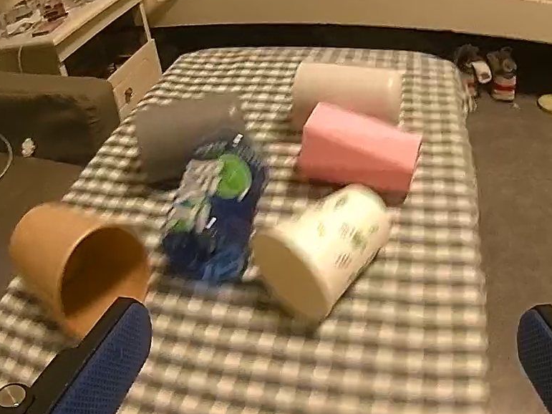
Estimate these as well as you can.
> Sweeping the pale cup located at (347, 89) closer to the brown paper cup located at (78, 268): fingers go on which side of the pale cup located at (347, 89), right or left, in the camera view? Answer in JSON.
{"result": "right"}
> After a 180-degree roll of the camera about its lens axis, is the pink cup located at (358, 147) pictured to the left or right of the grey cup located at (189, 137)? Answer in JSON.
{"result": "left"}
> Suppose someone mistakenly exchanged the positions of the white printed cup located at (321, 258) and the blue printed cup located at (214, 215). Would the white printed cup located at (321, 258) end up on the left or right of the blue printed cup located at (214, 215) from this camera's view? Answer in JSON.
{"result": "left"}
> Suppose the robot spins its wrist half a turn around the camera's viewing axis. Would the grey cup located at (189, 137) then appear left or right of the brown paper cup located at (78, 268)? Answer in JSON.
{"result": "left"}
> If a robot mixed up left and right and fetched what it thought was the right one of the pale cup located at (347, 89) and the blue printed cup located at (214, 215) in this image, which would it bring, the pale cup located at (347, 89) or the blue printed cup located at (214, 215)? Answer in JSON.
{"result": "the blue printed cup"}
